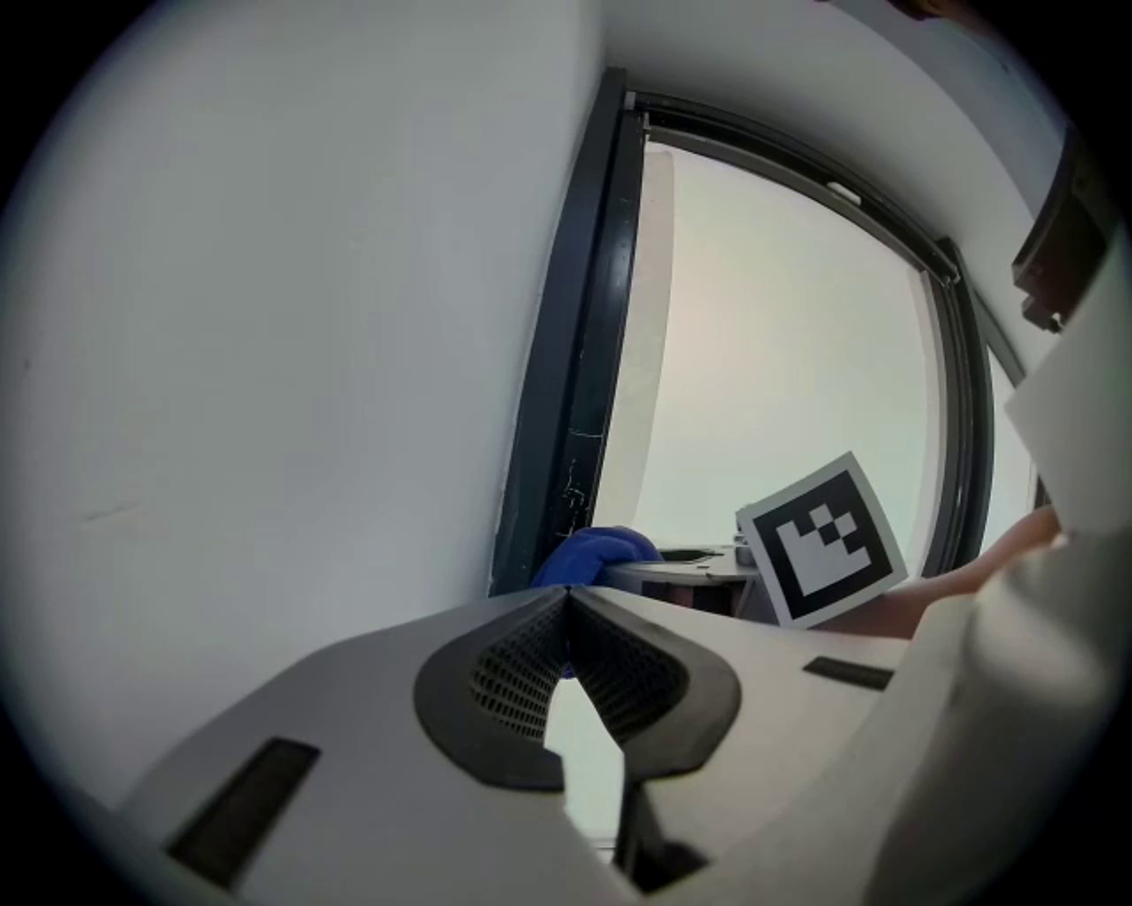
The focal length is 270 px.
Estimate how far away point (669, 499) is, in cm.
31.9
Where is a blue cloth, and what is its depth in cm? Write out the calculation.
Position in the image: (584, 554)
Edges: (581, 529), (597, 576)
Size in pixels = sqrt((597 - 581)^2 + (576 - 529)^2) = 50 px
Real size ≈ 3.3 cm
Depth = focal length * real size / size in pixels = 270 * 3.3 / 50 = 17.8 cm
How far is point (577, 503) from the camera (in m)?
0.241
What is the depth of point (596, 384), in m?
0.240
